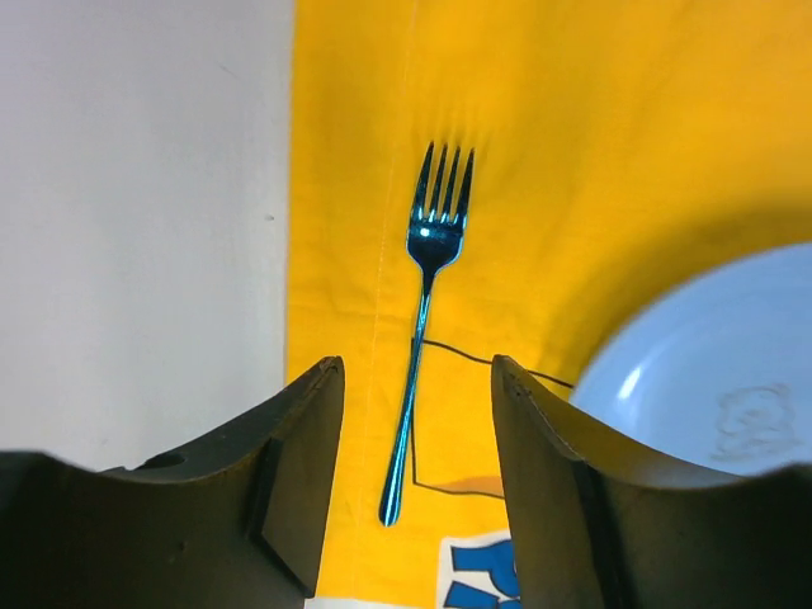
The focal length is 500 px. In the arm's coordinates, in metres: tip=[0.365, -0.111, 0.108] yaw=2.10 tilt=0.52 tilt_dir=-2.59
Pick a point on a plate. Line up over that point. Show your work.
Plate: at (703, 379)
Where the gripper would land: (420, 287)
Error right in the picture ≈ 0.134 m
Error up in the picture ≈ -0.045 m
Picture right, in the arm's axes = (cos(yaw), sin(yaw)) = (cos(2.10), sin(2.10)) = (-0.505, 0.863)
Picture up, in the arm's axes = (-sin(yaw), cos(yaw)) = (-0.863, -0.505)
Move = error right * picture right + error up * picture up = 0.134 * (-0.505, 0.863) + (-0.045) * (-0.863, -0.505) = (-0.029, 0.138) m
Target = tip + move = (0.365, -0.111) + (-0.029, 0.138) = (0.336, 0.027) m
Distance to move = sqrt((-0.029)^2 + 0.138^2) = 0.141 m
Lined up to begin with (within 0.02 m)? 0.141 >= 0.02, so no
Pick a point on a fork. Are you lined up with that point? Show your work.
Fork: at (435, 231)
Where the gripper would land: (420, 287)
Error right in the picture ≈ 0.007 m
Error up in the picture ≈ 0.026 m
Picture right, in the arm's axes = (cos(yaw), sin(yaw)) = (cos(2.10), sin(2.10)) = (-0.505, 0.863)
Picture up, in the arm's axes = (-sin(yaw), cos(yaw)) = (-0.863, -0.505)
Move = error right * picture right + error up * picture up = 0.007 * (-0.505, 0.863) + 0.026 * (-0.863, -0.505) = (-0.026, -0.007) m
Target = tip + move = (0.365, -0.111) + (-0.026, -0.007) = (0.339, -0.118) m
Distance to move = sqrt((-0.026)^2 + (-0.007)^2) = 0.027 m
Lined up (within 0.02 m)? 0.027 >= 0.02, so no
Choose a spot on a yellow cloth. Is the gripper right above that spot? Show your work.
Yellow cloth: at (638, 132)
Where the gripper would land: (420, 287)
Error right in the picture ≈ 0.086 m
Error up in the picture ≈ 0.066 m
Picture right, in the arm's axes = (cos(yaw), sin(yaw)) = (cos(2.10), sin(2.10)) = (-0.505, 0.863)
Picture up, in the arm's axes = (-sin(yaw), cos(yaw)) = (-0.863, -0.505)
Move = error right * picture right + error up * picture up = 0.086 * (-0.505, 0.863) + 0.066 * (-0.863, -0.505) = (-0.100, 0.041) m
Target = tip + move = (0.365, -0.111) + (-0.100, 0.041) = (0.265, -0.070) m
Distance to move = sqrt((-0.100)^2 + 0.041^2) = 0.108 m
Lined up (within 0.02 m)? 0.108 >= 0.02, so no
